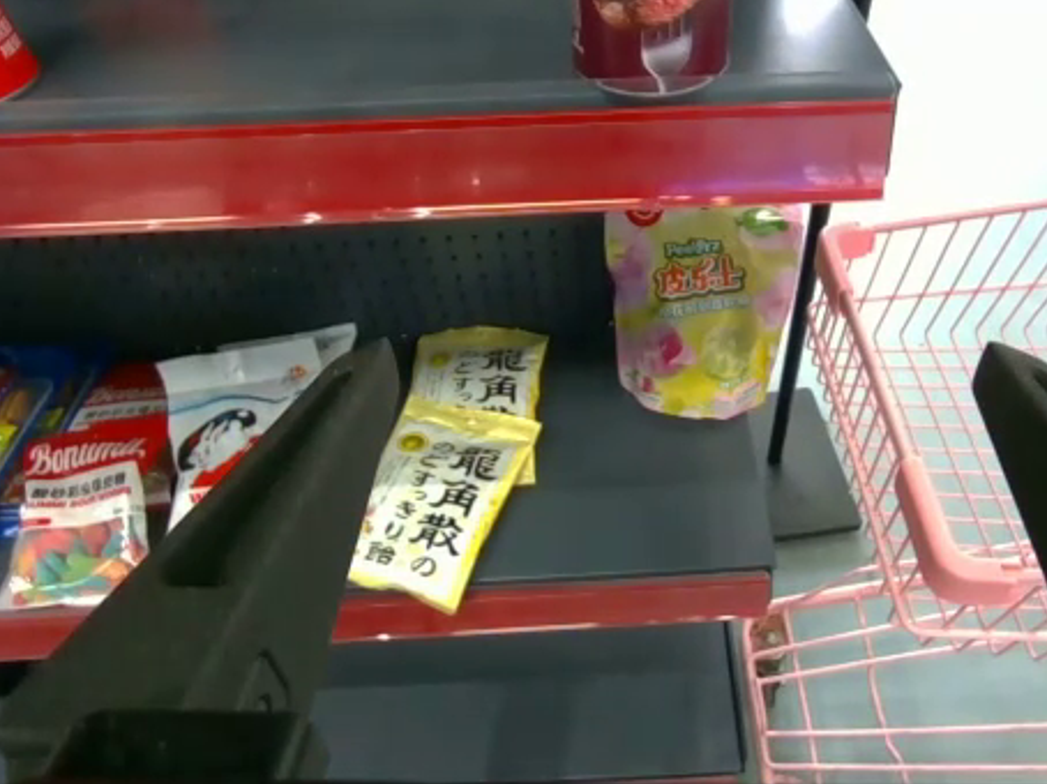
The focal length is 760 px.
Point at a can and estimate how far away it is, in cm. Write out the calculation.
Position in the image: (651, 19)
Edges: (575, 38), (729, 38)
Size in the image = 729 - 575 = 154 px
Physical size ≈ 5.9 cm
Depth = focal length · physical size / size in the image = 760 · 5.9 / 154 = 29.1 cm
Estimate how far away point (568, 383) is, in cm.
75.9
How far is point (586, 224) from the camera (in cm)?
71.9
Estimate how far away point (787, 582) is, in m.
1.19
